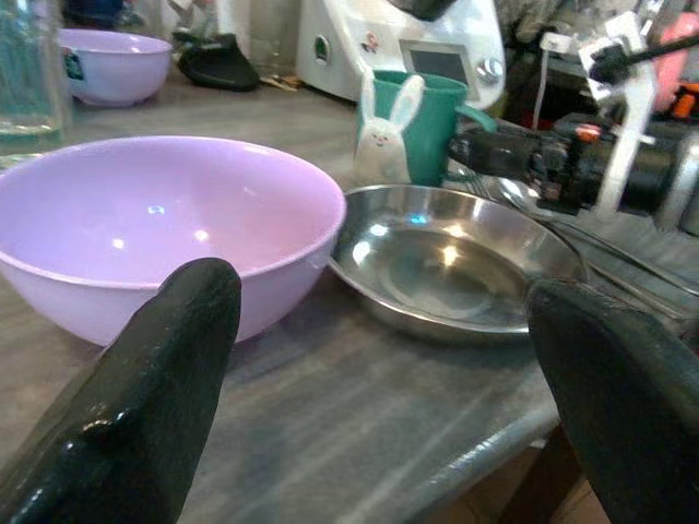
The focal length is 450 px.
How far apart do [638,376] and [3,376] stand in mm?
217

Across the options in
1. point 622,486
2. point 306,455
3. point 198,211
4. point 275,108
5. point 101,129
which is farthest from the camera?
point 275,108

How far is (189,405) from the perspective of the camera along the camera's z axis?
71 mm

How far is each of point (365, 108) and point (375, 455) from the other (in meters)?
0.24

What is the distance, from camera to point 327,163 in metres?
0.43

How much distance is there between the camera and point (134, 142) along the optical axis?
22.2cm

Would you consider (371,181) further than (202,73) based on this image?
No

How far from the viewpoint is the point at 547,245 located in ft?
0.94

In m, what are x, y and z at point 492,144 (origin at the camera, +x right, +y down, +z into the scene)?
(0.092, -0.078, 0.296)

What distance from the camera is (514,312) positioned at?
0.835 feet

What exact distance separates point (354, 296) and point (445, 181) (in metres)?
0.16

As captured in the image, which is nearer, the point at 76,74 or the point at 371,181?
the point at 371,181

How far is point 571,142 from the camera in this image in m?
0.27

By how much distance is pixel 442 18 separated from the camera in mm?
625

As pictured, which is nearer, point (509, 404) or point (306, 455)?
point (306, 455)

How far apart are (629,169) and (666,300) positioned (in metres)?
0.10

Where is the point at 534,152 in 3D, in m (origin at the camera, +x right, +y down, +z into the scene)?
(0.115, -0.069, 0.280)

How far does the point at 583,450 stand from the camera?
78mm

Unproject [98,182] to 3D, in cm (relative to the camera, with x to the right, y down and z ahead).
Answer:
(-12.3, -3.8, 21.2)

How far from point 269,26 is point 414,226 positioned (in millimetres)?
563

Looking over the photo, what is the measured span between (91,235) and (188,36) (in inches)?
20.43

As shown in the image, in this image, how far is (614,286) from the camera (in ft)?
0.99

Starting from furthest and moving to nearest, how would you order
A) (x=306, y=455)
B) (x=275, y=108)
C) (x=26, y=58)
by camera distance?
(x=275, y=108)
(x=26, y=58)
(x=306, y=455)
